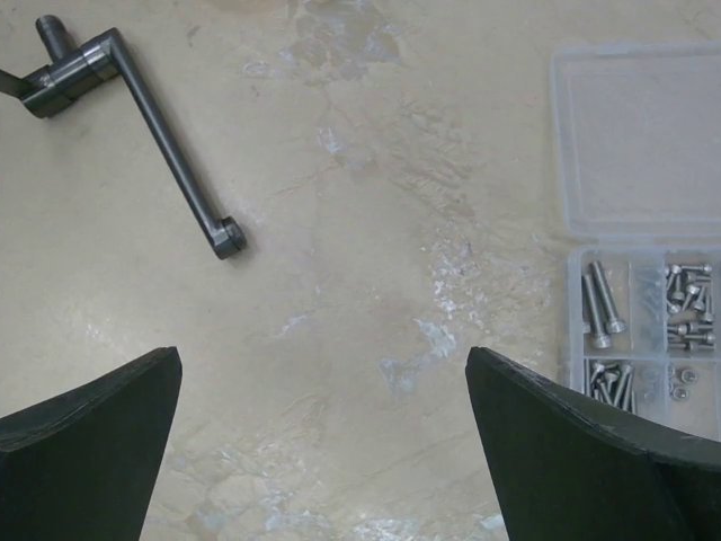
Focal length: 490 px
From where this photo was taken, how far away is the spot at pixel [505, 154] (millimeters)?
I'd say 347 millimeters.
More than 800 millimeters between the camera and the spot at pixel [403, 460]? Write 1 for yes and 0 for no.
0
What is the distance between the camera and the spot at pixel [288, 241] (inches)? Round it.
Somewhere near 14 inches.
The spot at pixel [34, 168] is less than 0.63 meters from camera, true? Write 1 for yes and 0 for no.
1
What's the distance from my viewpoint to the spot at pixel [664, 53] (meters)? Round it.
Depth: 0.35 meters.
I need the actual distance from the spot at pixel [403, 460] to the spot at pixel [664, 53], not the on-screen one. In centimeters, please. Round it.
I get 33 centimeters.
